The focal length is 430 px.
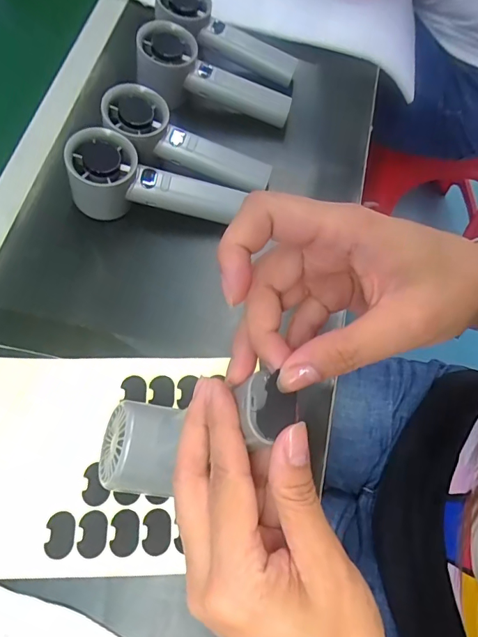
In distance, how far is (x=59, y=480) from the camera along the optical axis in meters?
0.311

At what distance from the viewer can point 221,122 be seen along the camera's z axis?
1.478 feet

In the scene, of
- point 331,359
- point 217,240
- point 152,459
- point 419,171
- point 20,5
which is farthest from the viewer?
point 419,171

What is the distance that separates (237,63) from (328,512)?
19.04 inches

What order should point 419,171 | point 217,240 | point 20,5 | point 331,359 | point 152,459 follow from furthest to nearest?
1. point 419,171
2. point 20,5
3. point 217,240
4. point 152,459
5. point 331,359

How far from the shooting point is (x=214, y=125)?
45.4cm

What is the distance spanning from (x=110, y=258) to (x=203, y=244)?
3.29 inches

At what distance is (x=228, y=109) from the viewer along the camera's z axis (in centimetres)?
43.8

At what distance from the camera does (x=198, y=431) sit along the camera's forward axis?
19.5cm

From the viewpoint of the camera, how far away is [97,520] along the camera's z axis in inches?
11.93

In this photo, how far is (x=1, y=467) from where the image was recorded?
31.2 centimetres

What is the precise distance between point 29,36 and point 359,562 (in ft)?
2.624

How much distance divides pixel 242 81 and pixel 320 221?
33.1 cm

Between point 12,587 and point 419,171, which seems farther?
point 419,171

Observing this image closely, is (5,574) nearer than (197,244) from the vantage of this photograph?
Yes

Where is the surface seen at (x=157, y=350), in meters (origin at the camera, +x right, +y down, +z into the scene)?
(-0.066, 0.026, 0.353)

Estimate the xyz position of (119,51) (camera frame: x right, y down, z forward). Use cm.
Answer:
(-13.0, -29.0, 47.1)

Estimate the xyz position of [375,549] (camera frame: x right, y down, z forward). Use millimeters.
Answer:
(128, 216, 407)

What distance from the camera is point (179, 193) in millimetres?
378

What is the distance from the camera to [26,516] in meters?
0.300

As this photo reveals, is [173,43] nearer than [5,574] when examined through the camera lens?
No

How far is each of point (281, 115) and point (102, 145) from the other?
0.186 m

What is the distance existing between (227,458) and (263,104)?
38.1cm
